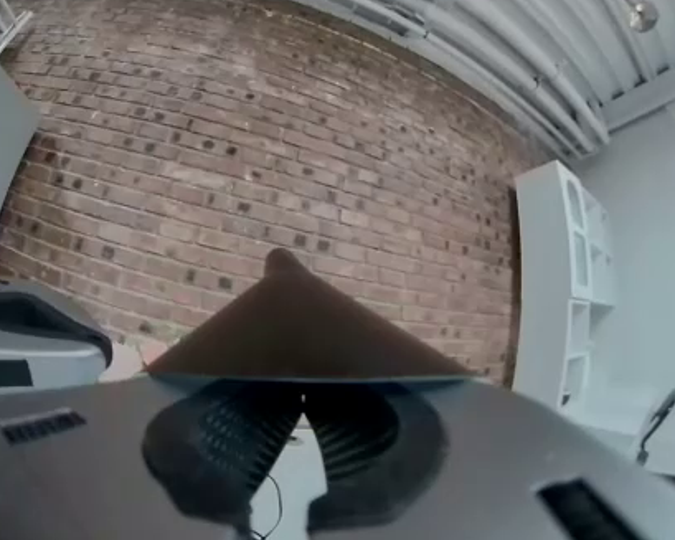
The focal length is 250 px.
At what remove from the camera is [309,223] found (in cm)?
80.1

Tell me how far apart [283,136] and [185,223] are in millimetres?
445

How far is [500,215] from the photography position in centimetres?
123.0

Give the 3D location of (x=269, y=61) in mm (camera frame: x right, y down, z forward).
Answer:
(-256, -818, 746)

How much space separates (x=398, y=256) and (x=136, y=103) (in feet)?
3.627

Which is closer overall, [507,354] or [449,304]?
[449,304]

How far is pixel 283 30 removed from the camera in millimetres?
771

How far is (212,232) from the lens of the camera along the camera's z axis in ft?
2.224

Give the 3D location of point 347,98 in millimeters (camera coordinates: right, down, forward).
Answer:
(58, -704, 879)

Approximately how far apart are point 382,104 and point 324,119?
1.062 feet

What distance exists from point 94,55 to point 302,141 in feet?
3.107

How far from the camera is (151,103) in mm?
578

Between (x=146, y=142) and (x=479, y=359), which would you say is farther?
(x=479, y=359)

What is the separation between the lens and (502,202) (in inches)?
49.06

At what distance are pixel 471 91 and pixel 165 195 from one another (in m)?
1.808

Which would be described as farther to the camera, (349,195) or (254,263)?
(349,195)

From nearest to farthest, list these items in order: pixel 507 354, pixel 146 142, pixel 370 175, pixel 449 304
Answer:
pixel 146 142, pixel 370 175, pixel 449 304, pixel 507 354

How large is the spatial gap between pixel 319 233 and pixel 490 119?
1.443 meters

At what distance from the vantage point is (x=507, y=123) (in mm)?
1412

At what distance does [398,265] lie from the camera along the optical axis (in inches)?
36.89

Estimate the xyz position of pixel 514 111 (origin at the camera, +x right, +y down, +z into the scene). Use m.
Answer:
(1.379, -1.100, 1.451)

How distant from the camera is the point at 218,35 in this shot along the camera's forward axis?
65.8cm

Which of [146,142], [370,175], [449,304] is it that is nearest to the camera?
[146,142]
